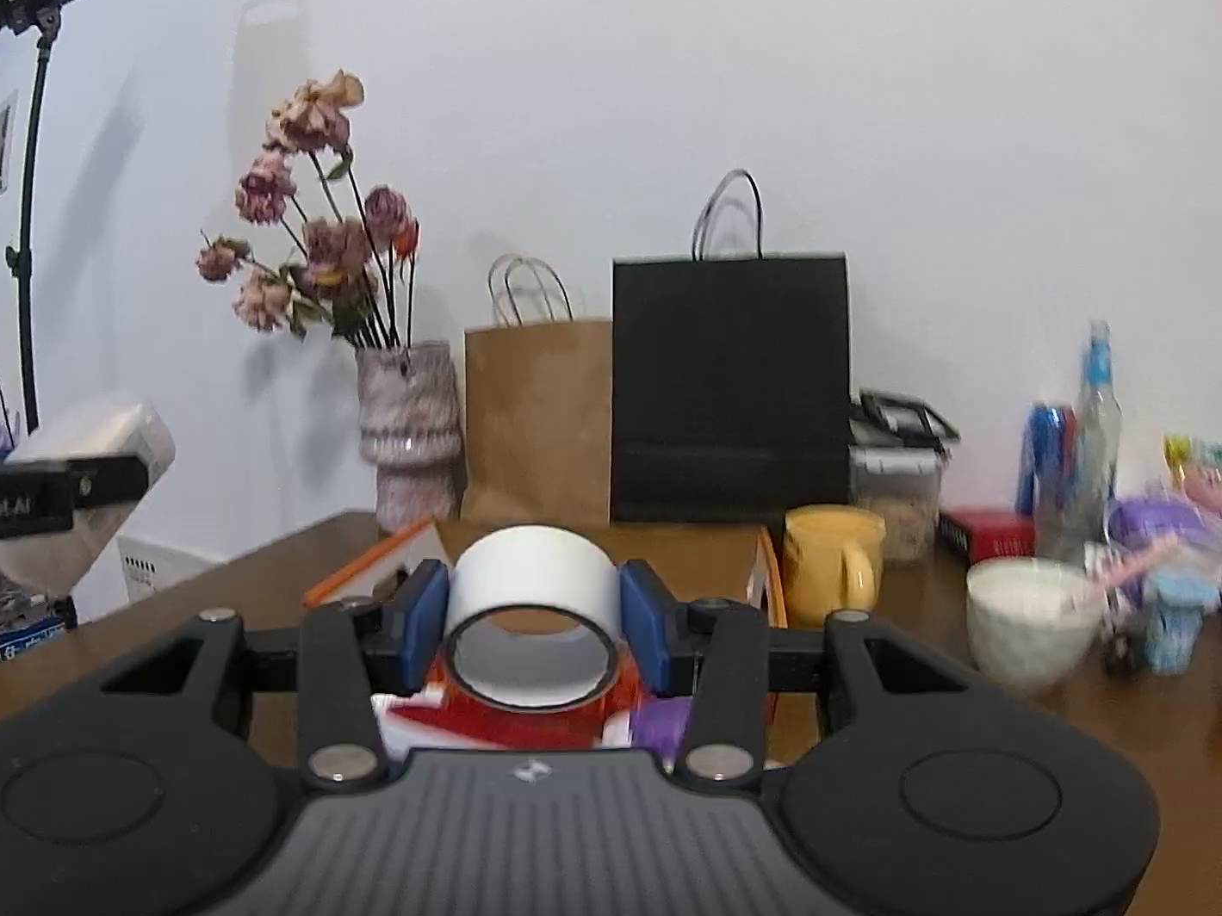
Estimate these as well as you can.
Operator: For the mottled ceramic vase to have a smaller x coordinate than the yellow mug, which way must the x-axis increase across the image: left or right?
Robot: right
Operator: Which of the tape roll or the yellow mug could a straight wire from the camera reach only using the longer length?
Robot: the yellow mug
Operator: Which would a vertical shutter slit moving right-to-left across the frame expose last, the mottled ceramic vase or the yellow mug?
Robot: the mottled ceramic vase
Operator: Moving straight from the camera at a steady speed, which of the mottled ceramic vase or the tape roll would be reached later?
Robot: the mottled ceramic vase
